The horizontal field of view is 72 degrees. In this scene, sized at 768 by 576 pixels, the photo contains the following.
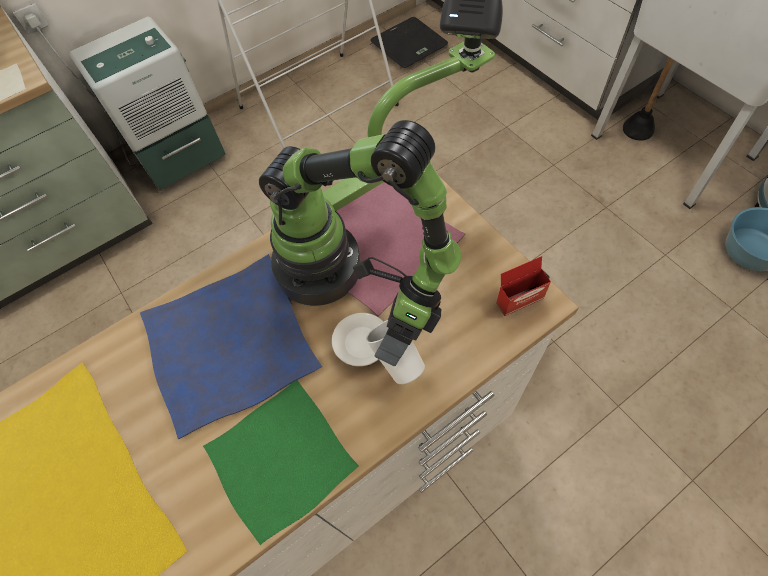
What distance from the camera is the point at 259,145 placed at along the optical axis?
2.50 m

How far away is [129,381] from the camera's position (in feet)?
3.29

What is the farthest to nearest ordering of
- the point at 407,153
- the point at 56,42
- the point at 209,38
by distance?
the point at 209,38 > the point at 56,42 > the point at 407,153

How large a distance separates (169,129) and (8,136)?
2.109 ft

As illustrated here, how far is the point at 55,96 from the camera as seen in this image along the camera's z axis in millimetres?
1638

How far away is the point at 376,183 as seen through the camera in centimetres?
103.5

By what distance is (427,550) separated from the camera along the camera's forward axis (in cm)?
162.2

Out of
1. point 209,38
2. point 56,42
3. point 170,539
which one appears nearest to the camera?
point 170,539

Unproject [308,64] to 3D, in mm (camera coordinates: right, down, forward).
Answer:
(-392, -1161, 2766)

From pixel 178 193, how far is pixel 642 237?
1982 mm

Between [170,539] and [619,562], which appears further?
[619,562]

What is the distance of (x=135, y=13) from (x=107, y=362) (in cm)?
170.3

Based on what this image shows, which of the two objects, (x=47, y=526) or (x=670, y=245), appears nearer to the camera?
(x=47, y=526)

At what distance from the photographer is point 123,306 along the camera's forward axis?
2113mm

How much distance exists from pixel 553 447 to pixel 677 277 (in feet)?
2.77

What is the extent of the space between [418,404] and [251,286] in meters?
0.42

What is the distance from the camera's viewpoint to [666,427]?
5.769ft

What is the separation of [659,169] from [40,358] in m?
2.62

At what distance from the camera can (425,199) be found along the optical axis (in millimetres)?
690

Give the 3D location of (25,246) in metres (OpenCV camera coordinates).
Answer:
(-1.303, -0.151, 1.935)

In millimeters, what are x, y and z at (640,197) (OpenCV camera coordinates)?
(1070, -378, 2222)

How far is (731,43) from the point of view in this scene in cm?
166.3

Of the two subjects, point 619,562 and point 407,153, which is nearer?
point 407,153
